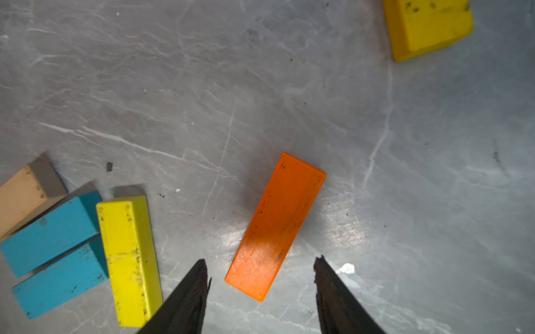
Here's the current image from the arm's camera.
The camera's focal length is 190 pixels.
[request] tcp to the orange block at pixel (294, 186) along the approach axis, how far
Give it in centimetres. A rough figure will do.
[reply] about 3 centimetres
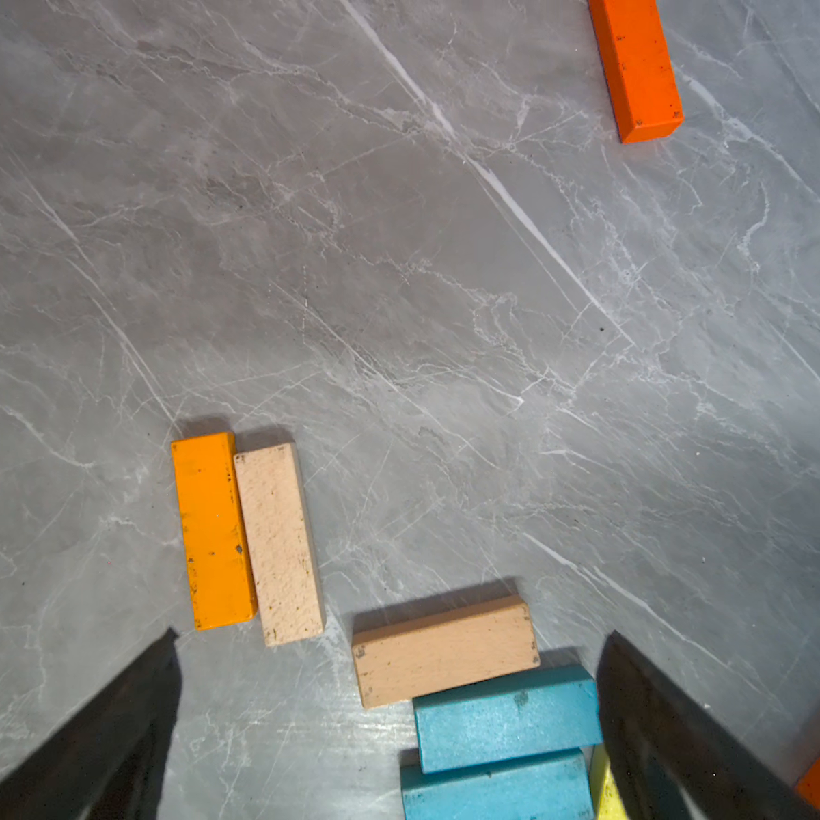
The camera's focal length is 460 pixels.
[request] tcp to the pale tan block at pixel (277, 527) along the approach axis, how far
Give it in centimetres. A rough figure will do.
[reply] about 11 centimetres
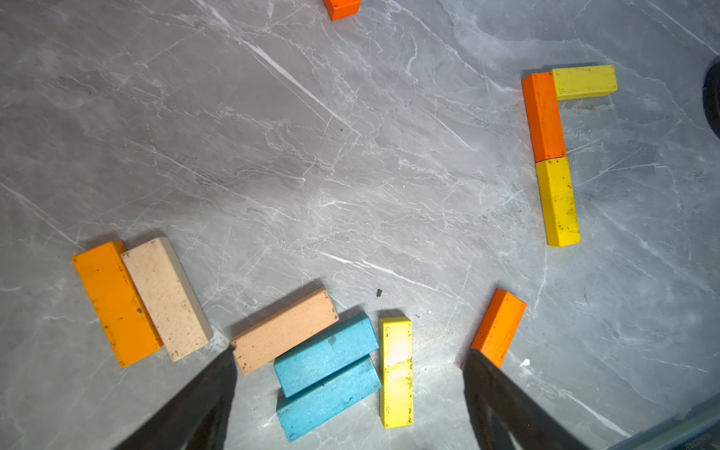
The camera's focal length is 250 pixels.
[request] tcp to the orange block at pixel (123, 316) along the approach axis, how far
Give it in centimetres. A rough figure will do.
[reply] about 8 centimetres
